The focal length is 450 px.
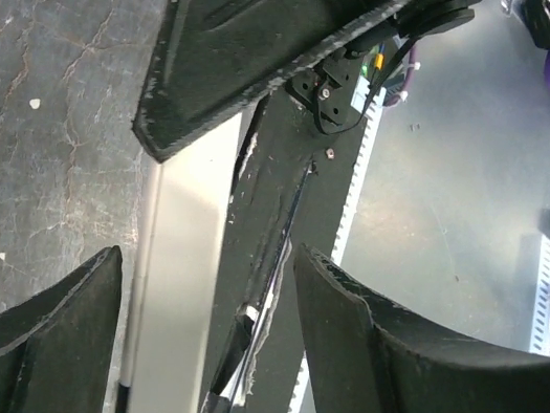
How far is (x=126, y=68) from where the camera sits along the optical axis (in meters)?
0.31

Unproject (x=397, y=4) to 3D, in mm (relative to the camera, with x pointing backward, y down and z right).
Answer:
(-120, -52, 31)

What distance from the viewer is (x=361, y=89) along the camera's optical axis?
18.17 inches

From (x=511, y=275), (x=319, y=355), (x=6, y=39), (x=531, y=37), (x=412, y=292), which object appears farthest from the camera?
(x=531, y=37)

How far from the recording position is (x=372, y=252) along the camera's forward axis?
447 mm

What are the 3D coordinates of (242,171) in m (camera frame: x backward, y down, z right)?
(-0.365, -0.028, -0.027)

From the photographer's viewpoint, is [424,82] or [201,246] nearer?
[201,246]

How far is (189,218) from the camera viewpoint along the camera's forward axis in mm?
128

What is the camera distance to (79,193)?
28.2 centimetres

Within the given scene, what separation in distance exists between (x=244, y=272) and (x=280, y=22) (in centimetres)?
25.5

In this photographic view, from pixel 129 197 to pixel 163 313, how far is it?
19.3cm

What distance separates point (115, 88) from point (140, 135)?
212 millimetres

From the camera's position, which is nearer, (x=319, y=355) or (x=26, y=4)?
(x=319, y=355)

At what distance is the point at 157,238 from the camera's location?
125 millimetres

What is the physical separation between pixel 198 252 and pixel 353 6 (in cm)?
8.1

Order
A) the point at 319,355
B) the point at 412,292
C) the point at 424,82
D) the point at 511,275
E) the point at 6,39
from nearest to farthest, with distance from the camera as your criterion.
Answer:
the point at 319,355 < the point at 6,39 < the point at 412,292 < the point at 424,82 < the point at 511,275

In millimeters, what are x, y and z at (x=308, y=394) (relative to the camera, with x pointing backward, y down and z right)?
(-379, 155, 26)

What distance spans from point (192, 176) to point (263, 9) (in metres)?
0.05

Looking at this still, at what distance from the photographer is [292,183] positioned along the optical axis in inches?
15.56

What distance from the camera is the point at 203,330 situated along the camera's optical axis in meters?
0.13

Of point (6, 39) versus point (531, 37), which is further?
point (531, 37)

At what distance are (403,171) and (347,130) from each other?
0.09 metres

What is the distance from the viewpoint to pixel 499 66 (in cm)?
64.6
